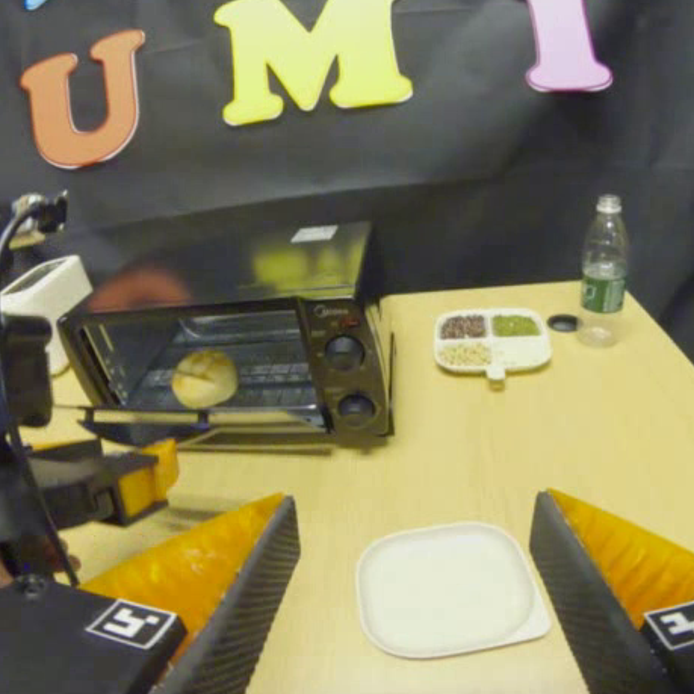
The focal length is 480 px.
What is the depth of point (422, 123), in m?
0.820
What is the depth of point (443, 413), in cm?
52.8
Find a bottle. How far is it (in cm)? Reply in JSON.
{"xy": [607, 242], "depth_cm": 56.7}
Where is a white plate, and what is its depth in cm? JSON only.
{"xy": [445, 582], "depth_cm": 33.3}
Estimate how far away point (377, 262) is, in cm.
61.7
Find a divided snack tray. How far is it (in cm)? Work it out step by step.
Location: (472, 353)
Endpoints: (433, 344), (549, 344)
Size in the image = 549 - 433 = 116 px
True size ≈ 15.2 cm
Depth = focal length · true size / size in the image = 480 · 15.2 / 116 = 62.9 cm
